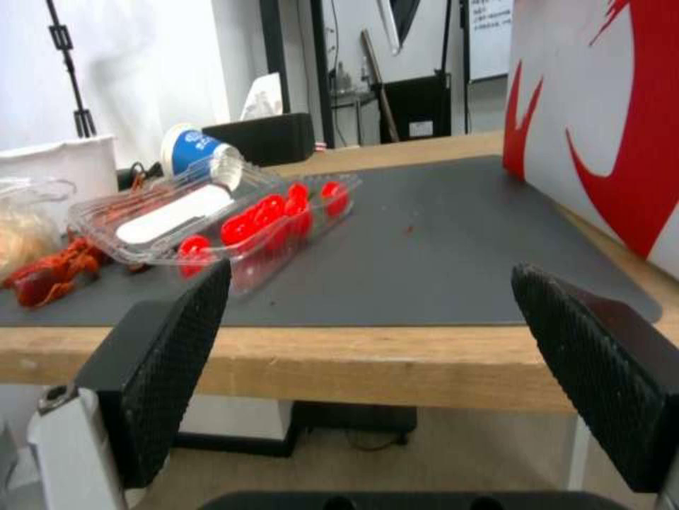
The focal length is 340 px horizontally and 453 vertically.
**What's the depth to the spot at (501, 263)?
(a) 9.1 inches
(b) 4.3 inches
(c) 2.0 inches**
a

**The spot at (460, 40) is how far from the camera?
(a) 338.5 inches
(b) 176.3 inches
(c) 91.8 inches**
c

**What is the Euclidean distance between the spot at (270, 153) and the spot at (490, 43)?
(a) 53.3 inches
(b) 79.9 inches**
b

